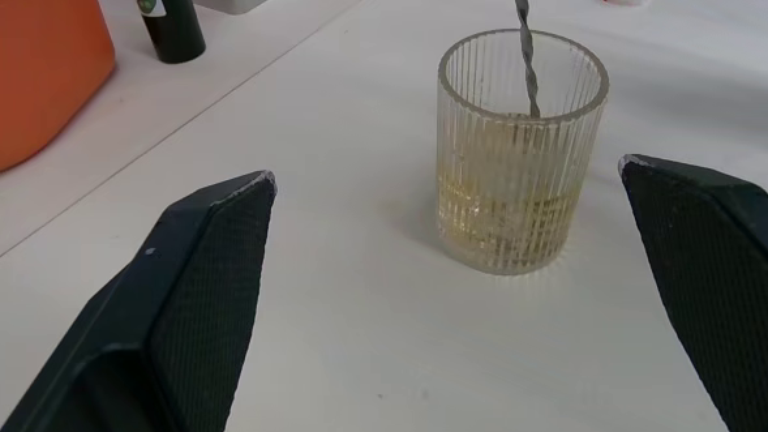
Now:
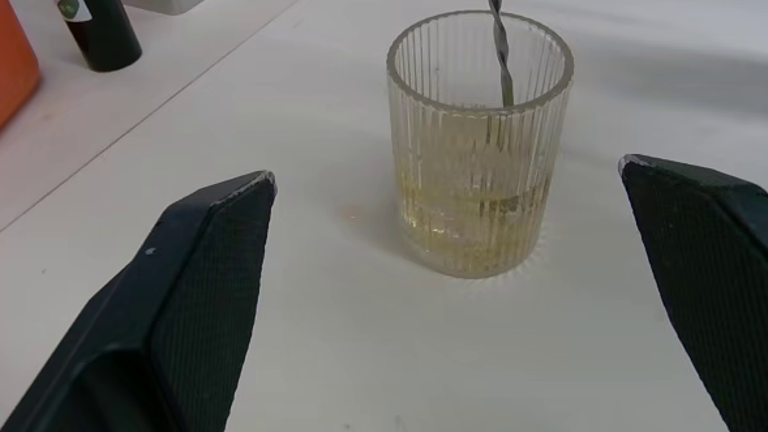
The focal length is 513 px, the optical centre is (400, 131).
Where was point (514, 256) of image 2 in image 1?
[541, 258]
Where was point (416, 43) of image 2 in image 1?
[465, 56]
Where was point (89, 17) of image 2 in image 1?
[163, 13]
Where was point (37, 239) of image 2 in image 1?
[110, 209]
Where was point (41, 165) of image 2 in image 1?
[114, 144]
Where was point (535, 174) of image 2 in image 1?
[566, 182]
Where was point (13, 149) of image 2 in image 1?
[90, 128]
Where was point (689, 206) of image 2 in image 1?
on the gripper
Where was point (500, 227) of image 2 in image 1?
[530, 229]
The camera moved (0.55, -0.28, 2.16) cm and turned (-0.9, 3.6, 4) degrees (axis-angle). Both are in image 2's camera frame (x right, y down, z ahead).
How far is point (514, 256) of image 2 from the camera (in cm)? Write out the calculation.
In image 1: (541, 258)
Lens distortion: small
Without the rotation = (541, 258) rotated by (0.9, -3.6, -4) degrees = (514, 239)
Shift in y = 239 - 256 = -17 px
Pixels from centre = 239 - 131 = 108 px
Depth = (focal length × move down - pixels from centre × move ahead) / shift = (513 × (-0.28) - 108 × 2.16) / (-17) = (-143.64 - 233.28) / (-17) = -376.92 / (-17) = 22.2 cm
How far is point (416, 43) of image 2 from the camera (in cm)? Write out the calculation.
In image 1: (465, 56)
Lens distortion: small
Without the rotation = (465, 56) rotated by (0.9, -3.6, -4) degrees = (427, 45)
Shift in x = 427 - 416 = 11 px
Pixels from centre = 427 - 400 = 27 px
Depth = (focal length × move right - pixels from centre × move ahead) / shift = (513 × 0.55 - 27 × 2.16) / 11 = (282.15 - 58.32) / 11 = 223.83 / 11 = 20.3 cm
